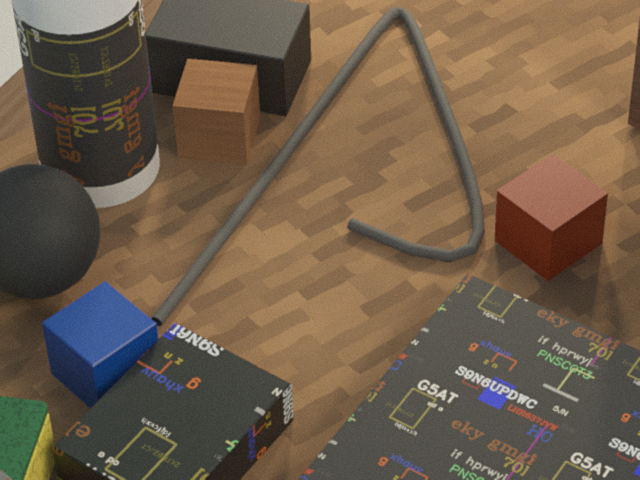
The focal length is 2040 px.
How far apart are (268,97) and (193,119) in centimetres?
5.4

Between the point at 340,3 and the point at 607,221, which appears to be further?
the point at 340,3

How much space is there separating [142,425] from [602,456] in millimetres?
208

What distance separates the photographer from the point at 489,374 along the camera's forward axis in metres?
0.951

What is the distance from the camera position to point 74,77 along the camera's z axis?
0.999 m

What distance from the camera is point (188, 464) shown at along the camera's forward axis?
2.983 feet

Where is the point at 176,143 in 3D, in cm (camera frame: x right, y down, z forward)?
(-7.7, -5.2, 109.7)

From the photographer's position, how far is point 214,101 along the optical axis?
1.063 meters

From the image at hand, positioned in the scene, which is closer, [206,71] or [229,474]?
[229,474]

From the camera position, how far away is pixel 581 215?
1.005 m

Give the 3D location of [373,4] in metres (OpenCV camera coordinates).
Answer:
(0.031, -0.136, 1.174)

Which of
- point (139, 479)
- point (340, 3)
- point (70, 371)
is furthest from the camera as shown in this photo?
point (340, 3)

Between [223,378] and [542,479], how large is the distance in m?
0.154

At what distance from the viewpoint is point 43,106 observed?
1.022 meters

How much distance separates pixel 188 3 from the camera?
1.113 m

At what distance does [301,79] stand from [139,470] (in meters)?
0.299

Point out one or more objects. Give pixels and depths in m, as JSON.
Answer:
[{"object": "box", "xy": [233, 40], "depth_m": 1.091}, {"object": "ball", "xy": [44, 231], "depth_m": 0.974}]

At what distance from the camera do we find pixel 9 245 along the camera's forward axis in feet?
3.195
